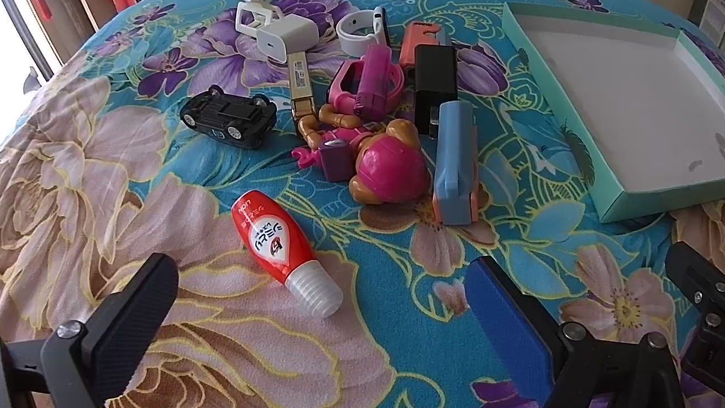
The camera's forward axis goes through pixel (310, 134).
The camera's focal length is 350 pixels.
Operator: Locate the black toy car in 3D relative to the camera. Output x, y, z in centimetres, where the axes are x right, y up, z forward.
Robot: [-4.8, 2.1, 21.4]
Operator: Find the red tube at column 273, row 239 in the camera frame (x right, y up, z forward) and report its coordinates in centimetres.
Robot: [-2.2, -4.0, 16.0]
